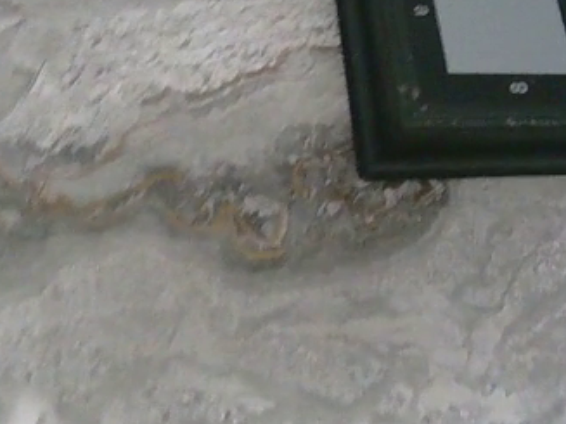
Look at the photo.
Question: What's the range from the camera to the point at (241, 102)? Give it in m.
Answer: 0.224 m

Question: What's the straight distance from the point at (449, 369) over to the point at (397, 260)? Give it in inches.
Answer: 1.4 in

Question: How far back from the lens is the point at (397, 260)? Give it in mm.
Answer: 217 mm

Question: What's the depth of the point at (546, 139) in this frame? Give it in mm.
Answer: 207 mm

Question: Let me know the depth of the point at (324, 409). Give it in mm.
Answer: 199 mm

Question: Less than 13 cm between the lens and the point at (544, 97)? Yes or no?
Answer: No

